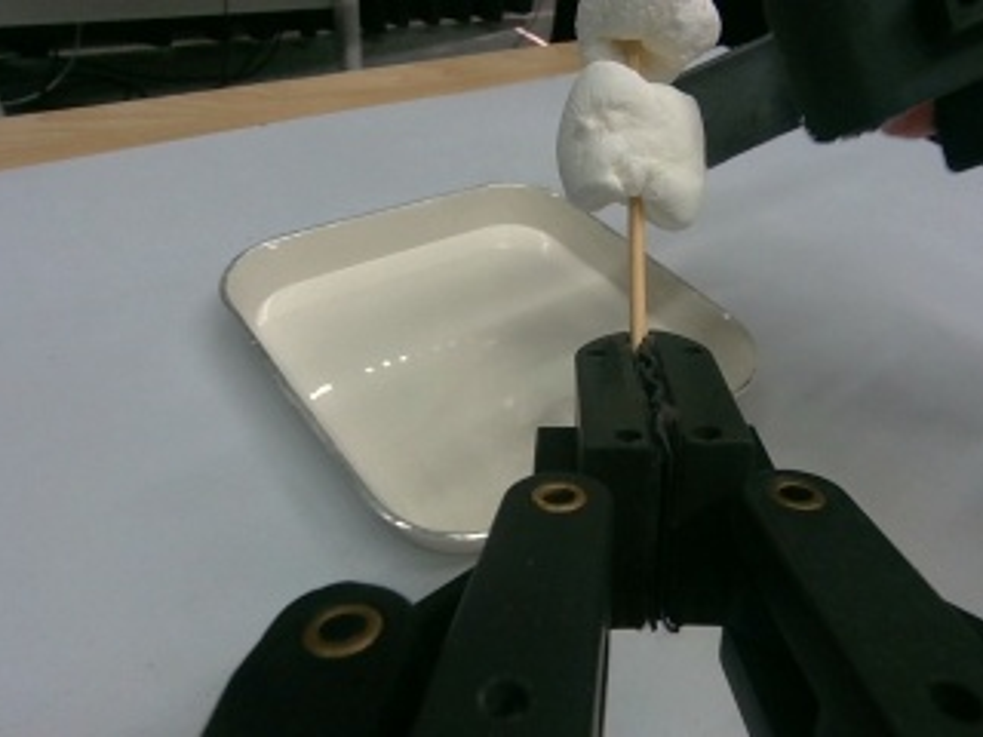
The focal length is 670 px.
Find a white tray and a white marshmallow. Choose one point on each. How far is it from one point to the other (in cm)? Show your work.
White tray: at (422, 308), depth ≈ 25.8 cm
White marshmallow: at (631, 139), depth ≈ 13.3 cm
Difference across the image ≈ 7.4 cm
Depth difference = 25.8 - 13.3 = 12.5 cm
Straight-line distance = √(difference across the image² + depth difference²) = √(7.4² + 12.5²) = 14.5 cm
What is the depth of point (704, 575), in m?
0.081
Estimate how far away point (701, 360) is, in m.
0.099
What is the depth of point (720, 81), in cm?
16.9
